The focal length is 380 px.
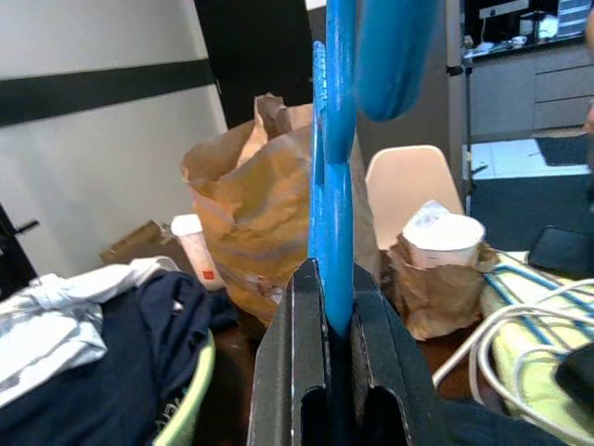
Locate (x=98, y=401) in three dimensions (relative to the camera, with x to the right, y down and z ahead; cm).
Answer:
(-16.4, 15.1, 31.5)

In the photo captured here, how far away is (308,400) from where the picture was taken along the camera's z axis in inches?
2.49

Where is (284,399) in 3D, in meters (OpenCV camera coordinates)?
(-0.002, 0.030, 0.063)

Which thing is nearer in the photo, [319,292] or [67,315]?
[319,292]

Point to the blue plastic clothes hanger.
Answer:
[332,177]

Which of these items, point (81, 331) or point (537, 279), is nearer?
point (81, 331)

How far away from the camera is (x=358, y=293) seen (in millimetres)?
85

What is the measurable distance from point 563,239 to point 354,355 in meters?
0.579

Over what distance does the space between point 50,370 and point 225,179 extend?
223 millimetres

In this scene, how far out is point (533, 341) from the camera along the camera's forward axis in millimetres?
381

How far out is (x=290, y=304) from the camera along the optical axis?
82 millimetres

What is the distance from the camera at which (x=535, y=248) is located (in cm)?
52.2

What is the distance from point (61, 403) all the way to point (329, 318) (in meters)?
0.326

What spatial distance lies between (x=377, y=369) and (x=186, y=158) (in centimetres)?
33.2

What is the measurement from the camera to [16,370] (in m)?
0.322

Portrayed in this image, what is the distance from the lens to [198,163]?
376 mm

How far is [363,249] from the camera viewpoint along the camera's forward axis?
1.209 ft

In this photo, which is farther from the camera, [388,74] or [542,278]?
[542,278]
